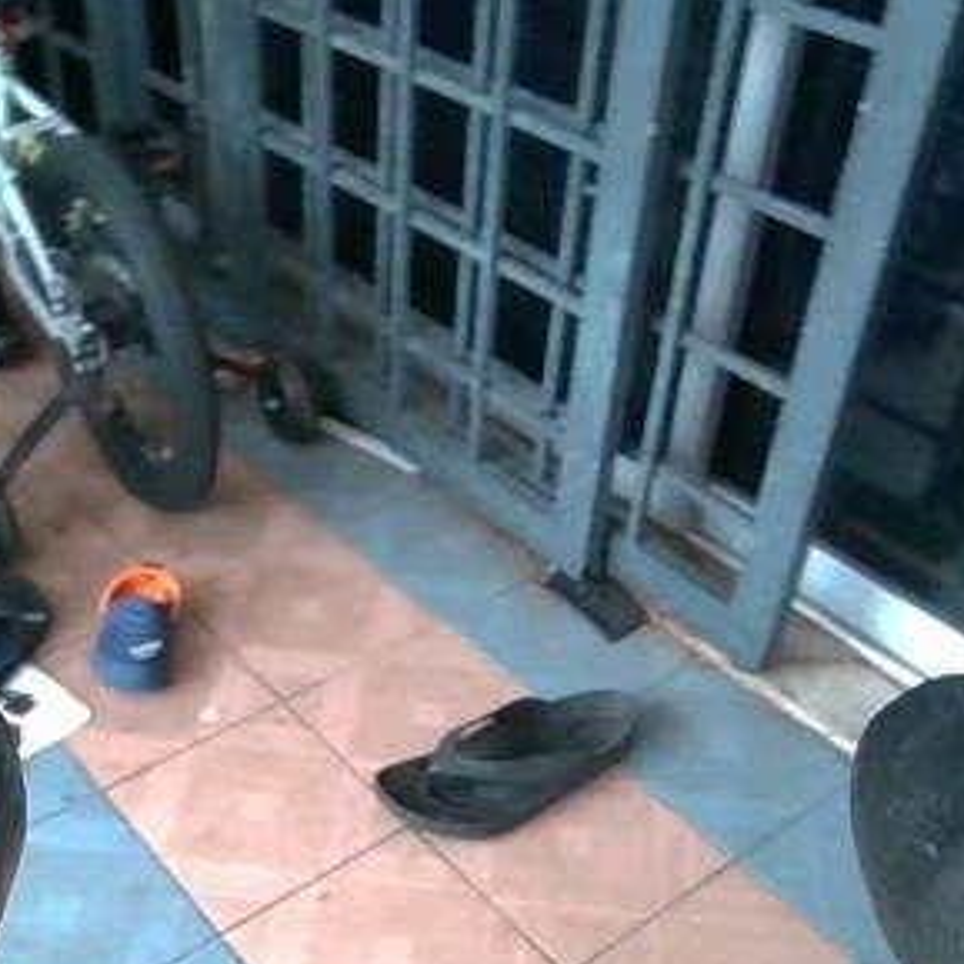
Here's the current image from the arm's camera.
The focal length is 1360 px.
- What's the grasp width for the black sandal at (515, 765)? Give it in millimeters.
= 99
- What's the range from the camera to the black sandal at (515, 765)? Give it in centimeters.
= 118.4
